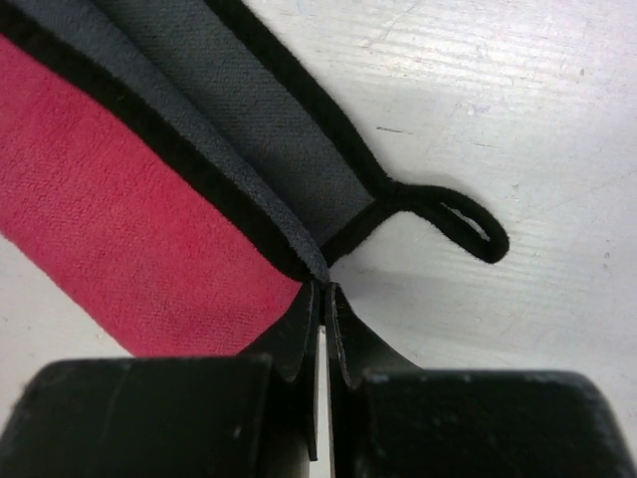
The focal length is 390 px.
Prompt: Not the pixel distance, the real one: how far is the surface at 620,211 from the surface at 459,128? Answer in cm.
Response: 6.7

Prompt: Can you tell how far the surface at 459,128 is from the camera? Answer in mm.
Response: 143

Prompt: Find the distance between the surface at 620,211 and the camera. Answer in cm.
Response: 14.3

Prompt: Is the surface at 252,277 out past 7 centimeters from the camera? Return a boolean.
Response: true

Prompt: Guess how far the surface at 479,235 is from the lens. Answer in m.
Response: 0.154

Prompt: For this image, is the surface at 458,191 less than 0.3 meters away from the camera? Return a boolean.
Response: true

